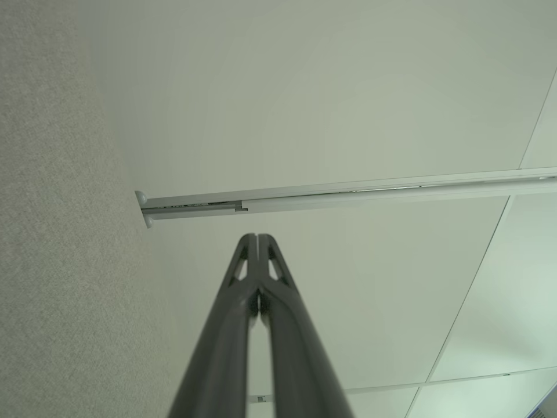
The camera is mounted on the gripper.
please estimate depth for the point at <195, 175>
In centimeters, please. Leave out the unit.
70.2
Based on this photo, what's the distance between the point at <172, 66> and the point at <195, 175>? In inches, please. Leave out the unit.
9.6
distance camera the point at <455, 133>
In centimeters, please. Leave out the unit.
67.0
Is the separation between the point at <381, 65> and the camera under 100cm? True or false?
true
